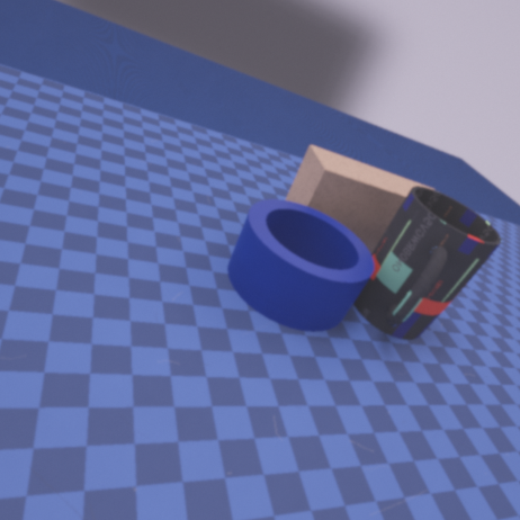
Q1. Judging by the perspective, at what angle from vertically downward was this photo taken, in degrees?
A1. 59 degrees

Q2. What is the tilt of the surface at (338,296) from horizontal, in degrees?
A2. 90 degrees

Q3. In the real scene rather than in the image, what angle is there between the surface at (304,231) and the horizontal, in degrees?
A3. 90 degrees

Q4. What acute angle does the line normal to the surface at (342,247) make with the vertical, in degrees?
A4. 90 degrees

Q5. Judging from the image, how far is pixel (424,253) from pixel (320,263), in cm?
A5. 9.3cm

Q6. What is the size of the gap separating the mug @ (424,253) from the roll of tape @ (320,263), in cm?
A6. 0.7cm

